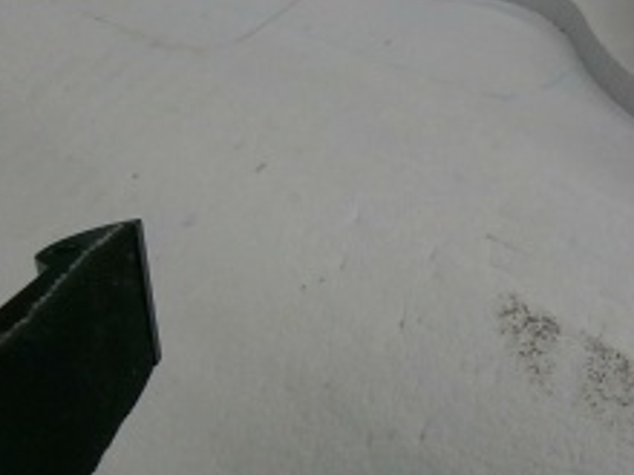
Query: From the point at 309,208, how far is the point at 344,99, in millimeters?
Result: 58 millimeters.
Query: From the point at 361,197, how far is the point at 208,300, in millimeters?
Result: 61 millimeters.
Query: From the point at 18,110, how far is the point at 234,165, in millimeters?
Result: 96 millimeters.
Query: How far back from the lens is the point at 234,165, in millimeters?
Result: 227 millimeters.
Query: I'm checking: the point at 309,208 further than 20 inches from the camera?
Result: No.
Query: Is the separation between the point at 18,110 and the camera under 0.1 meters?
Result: No.
